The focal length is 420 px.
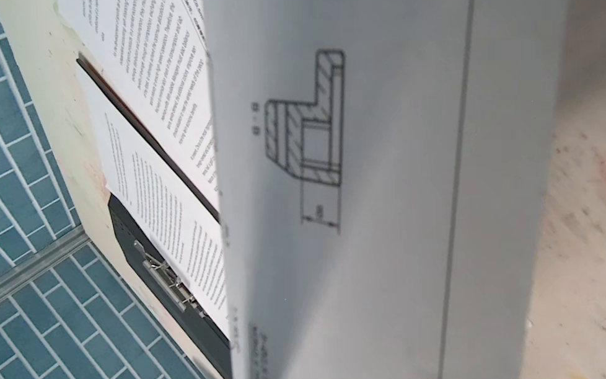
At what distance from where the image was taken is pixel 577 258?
0.122 metres

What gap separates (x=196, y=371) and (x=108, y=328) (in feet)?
0.673

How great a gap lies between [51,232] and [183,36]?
86.7 cm

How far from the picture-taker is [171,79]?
0.258m

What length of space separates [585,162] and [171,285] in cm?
48.4

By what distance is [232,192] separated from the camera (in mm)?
87

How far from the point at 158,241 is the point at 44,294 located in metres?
0.613

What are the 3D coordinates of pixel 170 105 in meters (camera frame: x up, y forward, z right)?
(0.051, 0.281, -0.084)

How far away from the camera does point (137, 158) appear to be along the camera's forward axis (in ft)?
1.259

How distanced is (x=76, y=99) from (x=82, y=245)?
65.9 centimetres

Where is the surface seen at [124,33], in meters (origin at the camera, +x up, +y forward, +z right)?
(0.091, 0.271, -0.109)

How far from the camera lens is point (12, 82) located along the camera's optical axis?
0.588 meters

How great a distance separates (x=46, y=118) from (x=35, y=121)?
0.098m

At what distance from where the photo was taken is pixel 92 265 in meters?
1.000

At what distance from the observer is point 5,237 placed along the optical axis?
0.839m

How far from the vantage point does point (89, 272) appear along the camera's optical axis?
3.255 feet

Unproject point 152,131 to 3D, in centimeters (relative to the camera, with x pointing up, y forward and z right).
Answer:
(4.2, 33.0, -11.1)

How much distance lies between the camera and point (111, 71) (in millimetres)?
322
